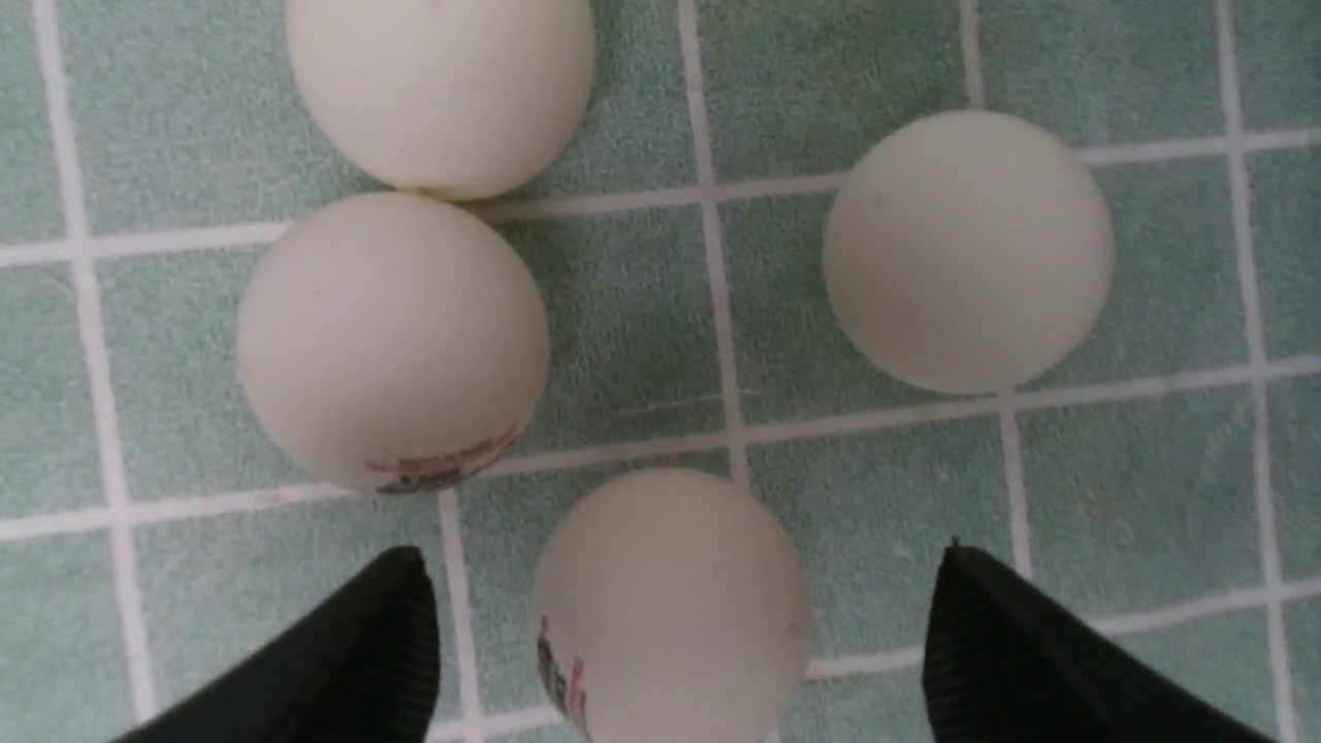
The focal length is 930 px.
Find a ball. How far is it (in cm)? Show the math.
Pixel: (970, 233)
Edge pixels: (824, 252), (1115, 252)
Size in the image = 1115 − 824 = 291 px
Actual size ≈ 4.0 cm
Distance from the camera = focal length × actual size ÷ size in the image = 930 × 4.0 ÷ 291 = 12.8 cm
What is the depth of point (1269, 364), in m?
0.167
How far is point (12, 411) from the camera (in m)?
0.137
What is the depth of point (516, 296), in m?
0.124
